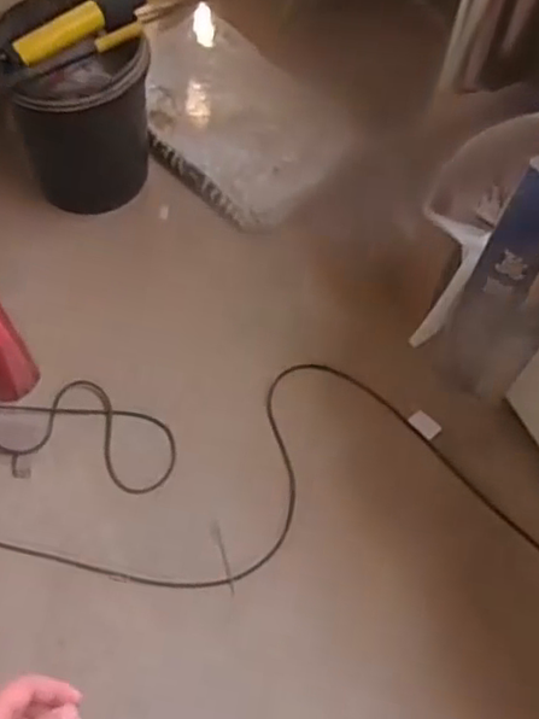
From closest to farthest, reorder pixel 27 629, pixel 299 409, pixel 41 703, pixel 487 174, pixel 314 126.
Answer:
pixel 41 703 < pixel 27 629 < pixel 487 174 < pixel 299 409 < pixel 314 126

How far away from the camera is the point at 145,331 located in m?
1.583

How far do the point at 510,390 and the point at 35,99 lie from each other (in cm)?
109.7

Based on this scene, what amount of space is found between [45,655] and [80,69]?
1169mm

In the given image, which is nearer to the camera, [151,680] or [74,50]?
[151,680]

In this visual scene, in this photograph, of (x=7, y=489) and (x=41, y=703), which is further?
(x=7, y=489)

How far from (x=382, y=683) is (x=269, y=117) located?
1.438m

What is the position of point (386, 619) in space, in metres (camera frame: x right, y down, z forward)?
(0.207, 0.463, 1.327)

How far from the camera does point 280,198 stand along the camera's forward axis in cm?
187.0

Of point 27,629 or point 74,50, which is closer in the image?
point 27,629

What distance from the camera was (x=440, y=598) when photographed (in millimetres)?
1314

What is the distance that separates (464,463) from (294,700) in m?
0.592

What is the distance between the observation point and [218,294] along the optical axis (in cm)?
163.8

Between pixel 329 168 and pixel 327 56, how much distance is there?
567 mm

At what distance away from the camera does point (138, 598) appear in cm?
131.7

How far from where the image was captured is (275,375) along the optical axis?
152.9 cm

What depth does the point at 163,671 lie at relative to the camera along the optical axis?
127.9cm

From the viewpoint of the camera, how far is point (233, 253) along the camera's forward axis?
5.691 ft

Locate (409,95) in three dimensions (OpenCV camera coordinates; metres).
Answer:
(0.418, -0.793, 2.296)

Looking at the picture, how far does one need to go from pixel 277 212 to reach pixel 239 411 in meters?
0.581

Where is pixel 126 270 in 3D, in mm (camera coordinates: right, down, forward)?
(-328, -201, 1678)

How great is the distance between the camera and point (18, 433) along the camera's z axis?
147.3 centimetres

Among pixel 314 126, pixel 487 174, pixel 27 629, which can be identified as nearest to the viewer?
pixel 27 629
